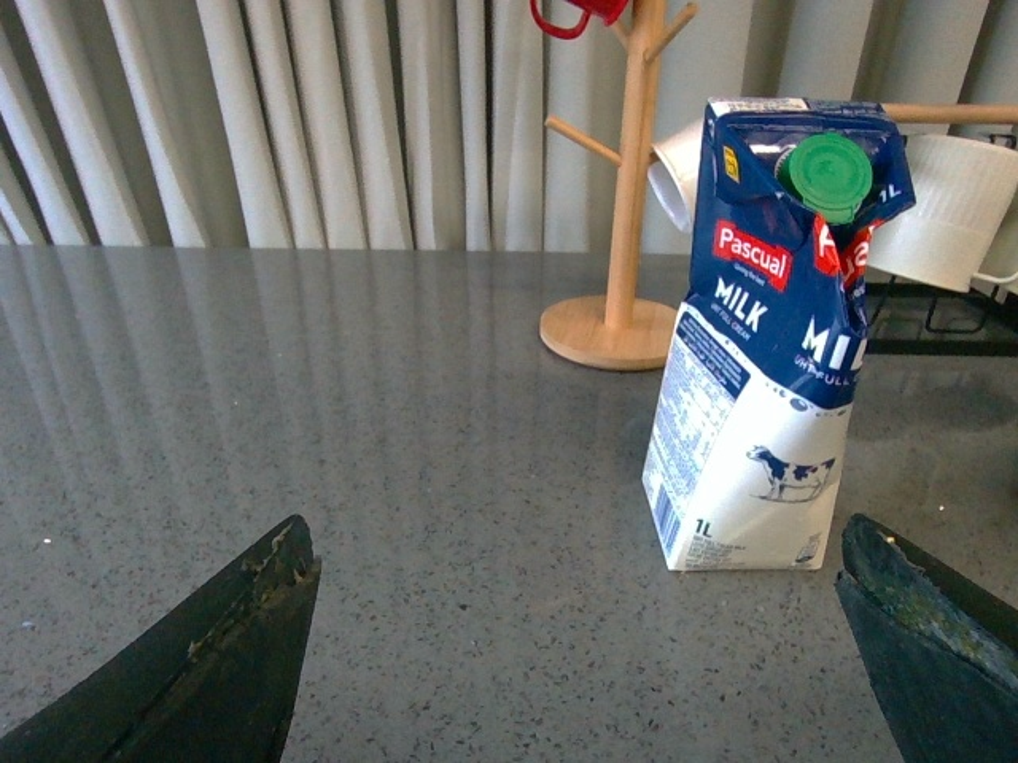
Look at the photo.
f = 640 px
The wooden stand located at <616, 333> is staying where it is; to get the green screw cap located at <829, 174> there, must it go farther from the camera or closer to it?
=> Farther
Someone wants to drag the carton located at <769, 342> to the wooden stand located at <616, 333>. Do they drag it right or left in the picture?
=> Left
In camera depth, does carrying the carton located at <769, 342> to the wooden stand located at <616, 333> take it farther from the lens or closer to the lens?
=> Farther
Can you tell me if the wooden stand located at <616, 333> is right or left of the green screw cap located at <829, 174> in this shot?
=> Left
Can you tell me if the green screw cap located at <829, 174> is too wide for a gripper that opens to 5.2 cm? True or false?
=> False
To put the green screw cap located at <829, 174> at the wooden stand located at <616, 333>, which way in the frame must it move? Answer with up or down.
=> Down
